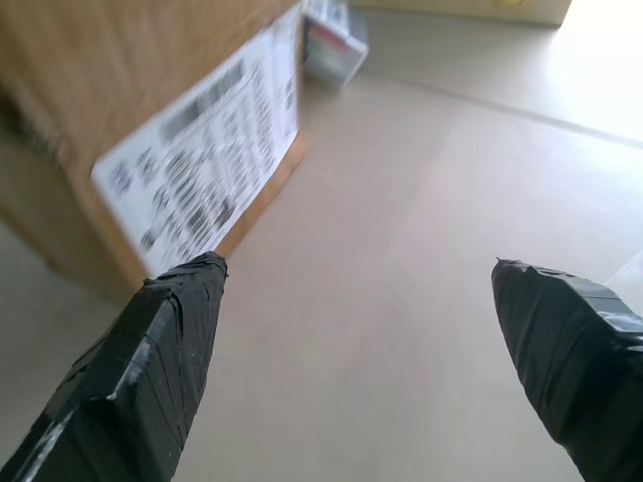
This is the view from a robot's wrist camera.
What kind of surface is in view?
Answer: A smooth, pale beige surface
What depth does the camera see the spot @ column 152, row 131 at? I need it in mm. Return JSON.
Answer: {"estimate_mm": 123}
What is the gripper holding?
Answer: Nothing
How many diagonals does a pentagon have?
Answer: A pentagon has five diagonals.
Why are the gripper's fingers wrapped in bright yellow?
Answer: The gripper's fingers are wrapped in black, not bright yellow.
